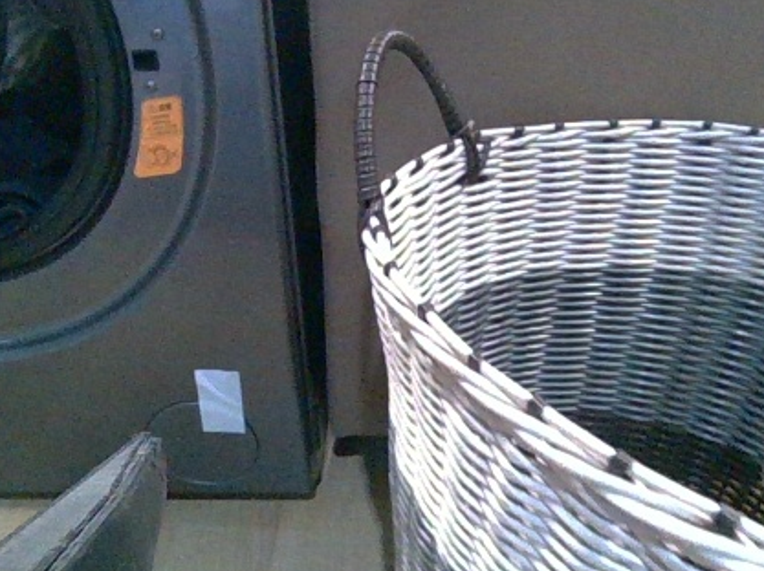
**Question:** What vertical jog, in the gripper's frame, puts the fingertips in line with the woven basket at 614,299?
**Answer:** 7.8in down

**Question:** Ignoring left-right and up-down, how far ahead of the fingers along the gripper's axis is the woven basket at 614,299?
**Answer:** around 14.4in

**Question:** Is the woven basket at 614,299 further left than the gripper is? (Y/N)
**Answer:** N

